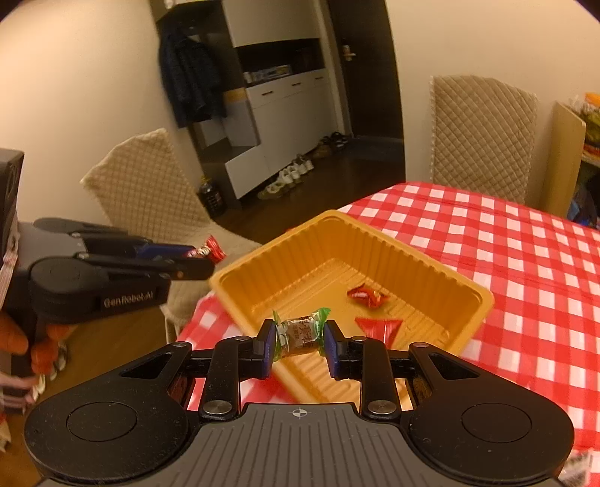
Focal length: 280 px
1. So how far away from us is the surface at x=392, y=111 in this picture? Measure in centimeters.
254.3 centimeters
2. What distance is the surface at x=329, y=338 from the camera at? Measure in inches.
4.5 inches
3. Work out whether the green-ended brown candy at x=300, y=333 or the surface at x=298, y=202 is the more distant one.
The surface at x=298, y=202
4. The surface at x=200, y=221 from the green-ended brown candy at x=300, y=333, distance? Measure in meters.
1.216 meters
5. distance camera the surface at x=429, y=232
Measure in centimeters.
42.5 centimeters
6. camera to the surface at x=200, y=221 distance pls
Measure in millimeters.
1241 millimeters
